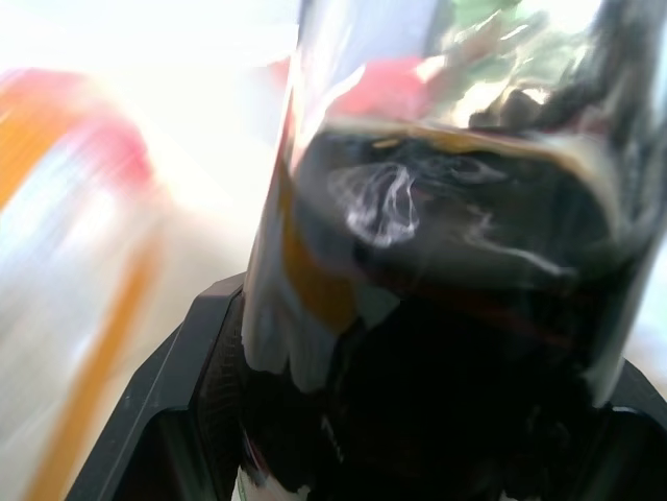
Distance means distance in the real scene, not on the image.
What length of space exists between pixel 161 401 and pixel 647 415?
0.229ft

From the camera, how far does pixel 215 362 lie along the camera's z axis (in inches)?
2.52

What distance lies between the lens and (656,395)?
2.47 inches

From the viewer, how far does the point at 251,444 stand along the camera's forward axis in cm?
6.6

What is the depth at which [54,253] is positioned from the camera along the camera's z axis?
0.15m

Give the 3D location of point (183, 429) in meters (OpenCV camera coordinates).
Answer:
(-0.021, 0.025, 0.059)

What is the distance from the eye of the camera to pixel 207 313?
0.230 ft

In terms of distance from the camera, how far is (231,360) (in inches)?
2.64

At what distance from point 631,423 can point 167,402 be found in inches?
2.66

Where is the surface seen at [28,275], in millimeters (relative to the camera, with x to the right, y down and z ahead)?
(-102, 7, 136)

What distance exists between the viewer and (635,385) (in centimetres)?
6.4

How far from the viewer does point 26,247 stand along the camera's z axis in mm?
135

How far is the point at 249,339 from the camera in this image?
0.07 metres

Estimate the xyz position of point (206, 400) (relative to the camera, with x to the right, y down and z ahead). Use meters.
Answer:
(-0.019, 0.022, 0.061)
